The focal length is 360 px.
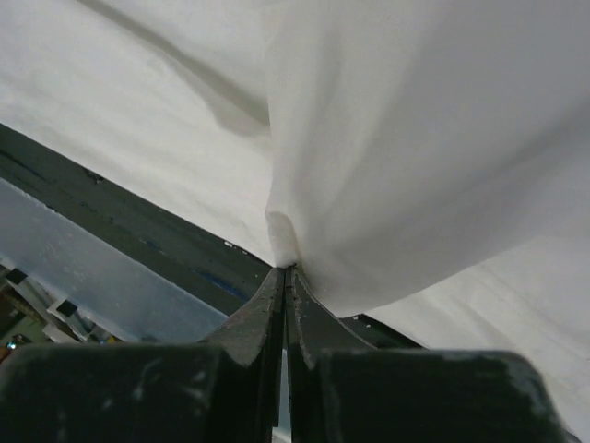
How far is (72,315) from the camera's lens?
2.232 ft

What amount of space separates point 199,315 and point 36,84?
0.827 ft

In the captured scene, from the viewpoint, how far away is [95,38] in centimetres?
16.5

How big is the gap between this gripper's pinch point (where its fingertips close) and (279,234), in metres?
0.018

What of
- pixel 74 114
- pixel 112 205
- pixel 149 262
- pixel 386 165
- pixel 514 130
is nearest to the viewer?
pixel 514 130

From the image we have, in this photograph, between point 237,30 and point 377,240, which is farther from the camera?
point 377,240

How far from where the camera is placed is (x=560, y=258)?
0.138 meters

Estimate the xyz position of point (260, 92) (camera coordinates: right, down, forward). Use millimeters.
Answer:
(-14, -53, 144)

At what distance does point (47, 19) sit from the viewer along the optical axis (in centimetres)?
17.0

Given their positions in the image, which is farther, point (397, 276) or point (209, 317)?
point (209, 317)

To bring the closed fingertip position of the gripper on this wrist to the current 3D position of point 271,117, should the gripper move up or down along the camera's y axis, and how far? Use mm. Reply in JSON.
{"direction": "up", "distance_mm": 64}

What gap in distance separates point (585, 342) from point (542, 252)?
0.192 ft

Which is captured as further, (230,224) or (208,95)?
(230,224)

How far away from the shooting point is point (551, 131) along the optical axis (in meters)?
0.112

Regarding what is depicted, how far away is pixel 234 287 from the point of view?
0.292m

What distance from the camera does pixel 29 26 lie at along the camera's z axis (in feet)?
0.590

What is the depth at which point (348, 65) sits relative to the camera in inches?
4.89

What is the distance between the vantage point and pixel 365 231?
0.521ft

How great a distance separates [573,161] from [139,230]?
0.287 meters

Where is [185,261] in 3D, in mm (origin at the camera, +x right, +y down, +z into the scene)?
(-91, 31, 300)

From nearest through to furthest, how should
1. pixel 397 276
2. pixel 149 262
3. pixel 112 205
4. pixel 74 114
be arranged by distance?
1. pixel 397 276
2. pixel 74 114
3. pixel 112 205
4. pixel 149 262

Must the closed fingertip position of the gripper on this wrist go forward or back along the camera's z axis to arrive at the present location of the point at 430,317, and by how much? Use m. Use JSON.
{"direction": "forward", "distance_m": 0.053}

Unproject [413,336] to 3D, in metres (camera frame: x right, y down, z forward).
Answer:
(0.074, 0.070, 0.224)

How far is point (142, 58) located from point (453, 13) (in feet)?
0.420

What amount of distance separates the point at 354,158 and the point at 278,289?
0.204 ft

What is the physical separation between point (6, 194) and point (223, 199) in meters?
0.328

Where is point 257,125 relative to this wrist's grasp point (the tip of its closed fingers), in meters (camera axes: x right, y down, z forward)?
(-0.013, -0.063, 0.008)
